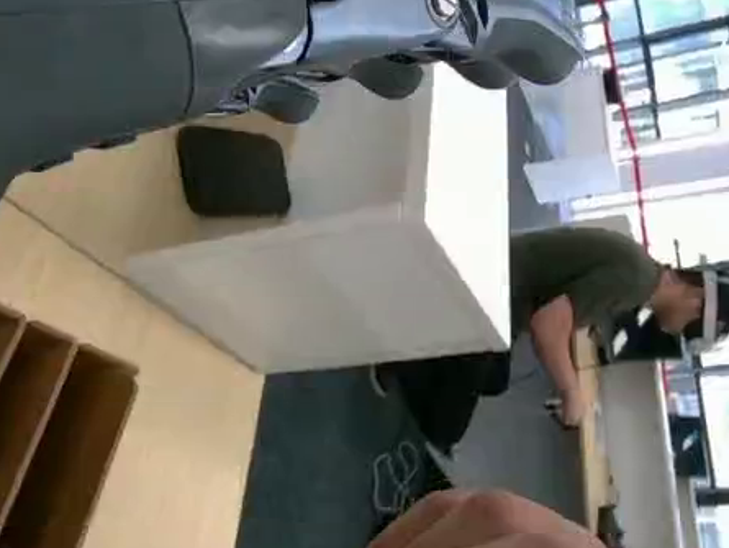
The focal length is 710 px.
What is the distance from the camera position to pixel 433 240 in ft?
1.574

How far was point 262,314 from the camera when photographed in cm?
59.7

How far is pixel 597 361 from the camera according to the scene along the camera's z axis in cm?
259.5

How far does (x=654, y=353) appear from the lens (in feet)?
8.259

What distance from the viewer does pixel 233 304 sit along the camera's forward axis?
587 mm
